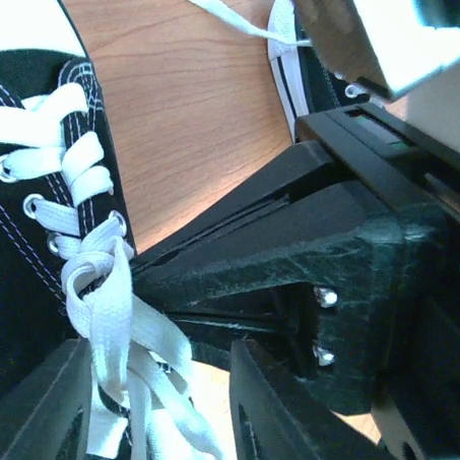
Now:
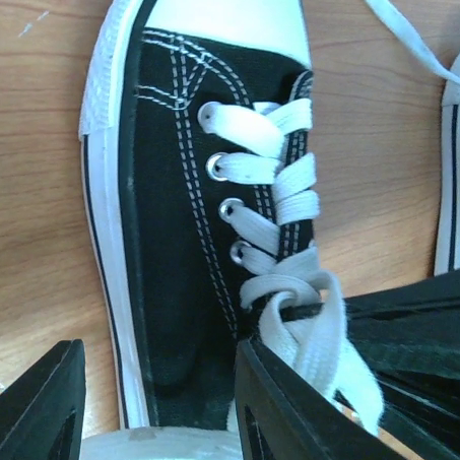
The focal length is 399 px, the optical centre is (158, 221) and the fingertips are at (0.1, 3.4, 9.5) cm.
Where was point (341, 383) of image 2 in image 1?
[134, 334]
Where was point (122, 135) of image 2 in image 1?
out of view
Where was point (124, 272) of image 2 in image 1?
out of view
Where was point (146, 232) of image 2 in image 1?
out of view
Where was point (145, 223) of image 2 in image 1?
out of view
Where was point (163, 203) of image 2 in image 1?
out of view
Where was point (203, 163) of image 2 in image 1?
out of view
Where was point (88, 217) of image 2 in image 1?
out of view
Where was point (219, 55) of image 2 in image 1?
out of view
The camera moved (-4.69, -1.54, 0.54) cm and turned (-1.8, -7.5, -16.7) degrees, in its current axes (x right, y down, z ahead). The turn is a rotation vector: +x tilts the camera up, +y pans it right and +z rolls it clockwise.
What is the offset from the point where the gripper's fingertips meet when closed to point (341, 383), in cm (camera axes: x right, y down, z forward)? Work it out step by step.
Same point in image 1: (134, 334)
Lens distortion: small
Corrected for the turn = (134, 334) rotated by (1.8, 7.5, 16.7) degrees = (156, 316)
Disparity in x = 156 - 341 = -185 px
Pixels from centre = 156 - 158 = -2 px
Depth = (focal length * move right - pixels from centre * move ahead) / disparity = (399 * (-4.69) - (-2) * 0.54) / (-185) = (-1871.31 - (-1.08)) / (-185) = -1870.23 / (-185) = 10.1 cm
Right of the camera = (x - centre x) * depth / focal length = (341 - 158) * 10.1 / 399 = 4.6 cm
Down from the camera = (y - centre y) * depth / focal length = (383 - 221) * 10.1 / 399 = 4.1 cm
Offset = (right, down, depth) - fingertips = (4.6, 4.1, 10.1) - (0.1, 3.4, 9.5) = (4.5, 0.7, 0.6) cm
Would the fingertips close on that exact spot? maybe
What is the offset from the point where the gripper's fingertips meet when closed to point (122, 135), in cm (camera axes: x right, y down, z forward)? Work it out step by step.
Same point in image 1: out of view, so can't triangulate
Depth by eye ~ 12.5 cm
Right of the camera = (x - centre x) * depth / focal length = (122 - 158) * 12.5 / 399 = -1.1 cm
Down from the camera = (y - centre y) * depth / focal length = (135 - 221) * 12.5 / 399 = -2.7 cm
Offset = (right, down, depth) - fingertips = (-1.1, -2.7, 12.5) - (0.1, 3.4, 9.5) = (-1.2, -6.1, 3.0) cm
Would the fingertips close on that exact spot? no
